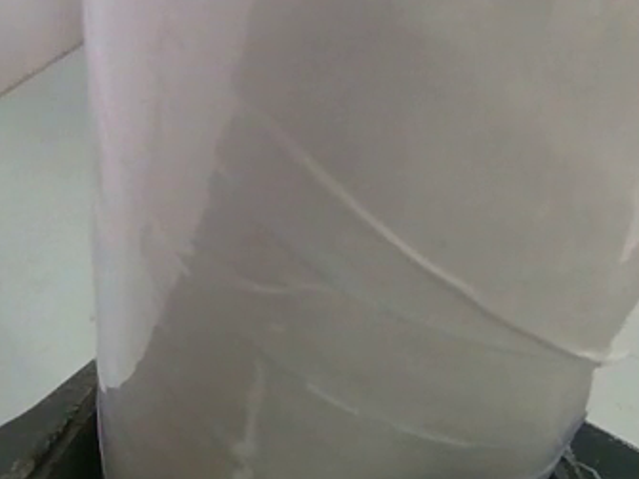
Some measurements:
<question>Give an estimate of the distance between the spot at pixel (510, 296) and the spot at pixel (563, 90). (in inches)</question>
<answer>My estimate is 0.7 inches.</answer>
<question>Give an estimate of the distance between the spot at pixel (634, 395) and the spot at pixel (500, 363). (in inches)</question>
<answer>My estimate is 14.2 inches.</answer>
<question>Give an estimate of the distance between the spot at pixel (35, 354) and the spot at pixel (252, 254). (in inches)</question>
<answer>My estimate is 17.0 inches.</answer>
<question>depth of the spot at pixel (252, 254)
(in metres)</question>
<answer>Depth: 0.065 metres.</answer>
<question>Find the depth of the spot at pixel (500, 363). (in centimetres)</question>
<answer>Maybe 7.0 centimetres.</answer>
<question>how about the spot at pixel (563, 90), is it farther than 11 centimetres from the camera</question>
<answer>no</answer>
